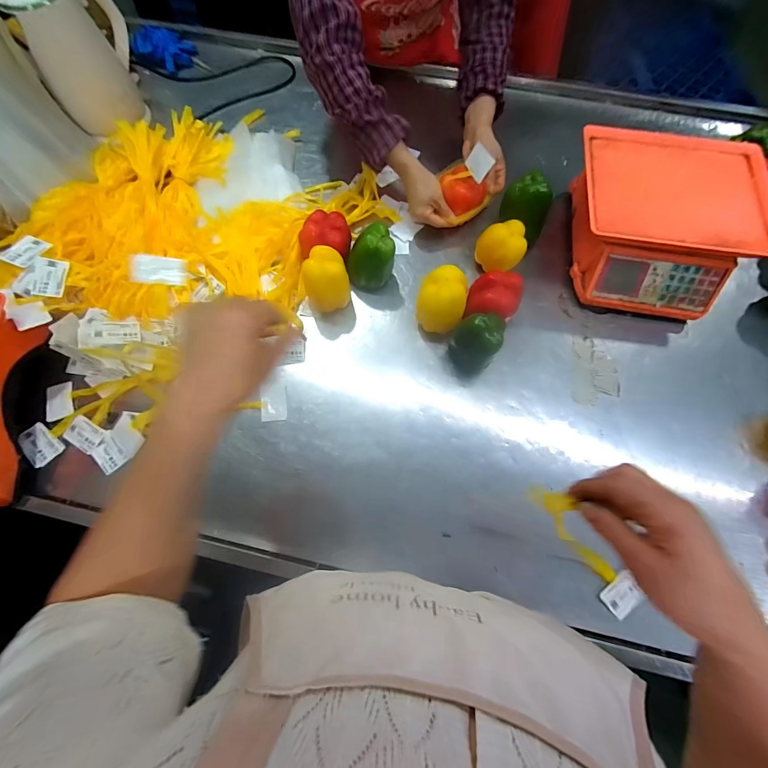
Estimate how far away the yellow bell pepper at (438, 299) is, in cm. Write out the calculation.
Edges: (442, 265), (442, 335)
True span ≈ 11.4 cm
Span in the image = 335 − 265 = 70 px
Focal length ≈ 360 px
Depth = focal length × true span / span in the image = 360 × 11.4 / 70 = 58.6 cm
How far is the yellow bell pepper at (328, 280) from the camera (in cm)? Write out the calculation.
Edges: (325, 245), (325, 314)
True span ≈ 11.6 cm
Span in the image = 314 − 245 = 69 px
Depth = focal length × true span / span in the image = 360 × 11.6 / 69 = 60.5 cm
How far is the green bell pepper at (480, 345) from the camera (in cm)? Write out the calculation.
Edges: (475, 313), (475, 375)
True span ≈ 9.8 cm
Span in the image = 375 − 313 = 62 px
Depth = focal length × true span / span in the image = 360 × 9.8 / 62 = 56.9 cm
